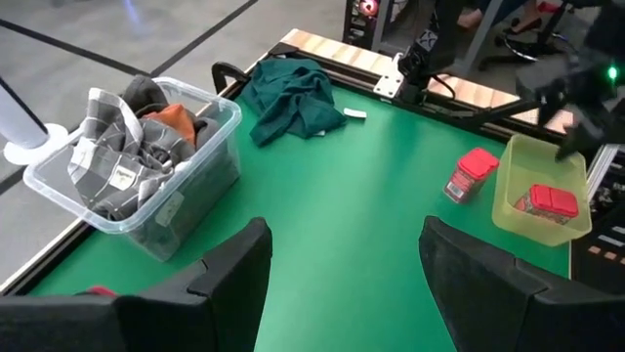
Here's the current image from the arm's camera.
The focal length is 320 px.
what depth is the spot at x=522, y=283 at
A rough figure will do.
=> 6cm
The spot at x=99, y=233 is how far from the camera? A rough figure will do.
=> 52cm
In the actual world, the spot at x=522, y=283 is how far from the spot at x=72, y=142? A rough figure will do.
=> 54cm
Which of the spot at x=95, y=322 and the spot at x=29, y=202 is the camera farther from?
=> the spot at x=29, y=202
What's the z-distance of the spot at x=72, y=142 from the camera? A rough figure will do.
=> 44cm
From the viewpoint of this shot, is the spot at x=143, y=70 under 130cm away?
=> no
I need to know: is the spot at x=158, y=239 over 70cm from the camera?
=> no
